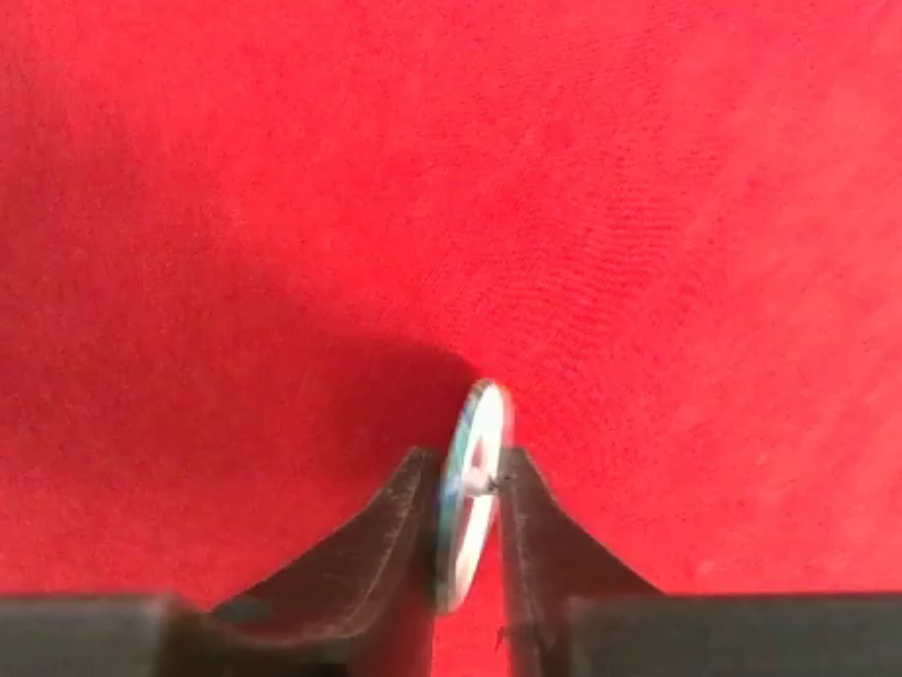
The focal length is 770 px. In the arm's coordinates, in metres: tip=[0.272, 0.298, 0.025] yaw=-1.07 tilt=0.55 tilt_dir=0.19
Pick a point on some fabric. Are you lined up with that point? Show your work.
Fabric: at (744, 177)
Where the gripper would land: (469, 467)
Offset right in the image ≈ 0.054 m
Offset up in the image ≈ 0.053 m
Image right, in the arm's axes = (cos(yaw), sin(yaw)) = (cos(-1.07), sin(-1.07)) = (0.480, -0.877)
Image up, in the arm's axes = (-sin(yaw), cos(yaw)) = (0.877, 0.480)
Move = offset right × image right + offset up × image up = 0.054 × (0.480, -0.877) + 0.053 × (0.877, 0.480) = (0.072, -0.022) m
Goal = tip + move = (0.272, 0.298) + (0.072, -0.022) = (0.344, 0.276) m
Distance to move = √(0.072² + (-0.022)²) = 0.075 m
Lined up (within 0.02 m)? 0.075 ≥ 0.02, so no
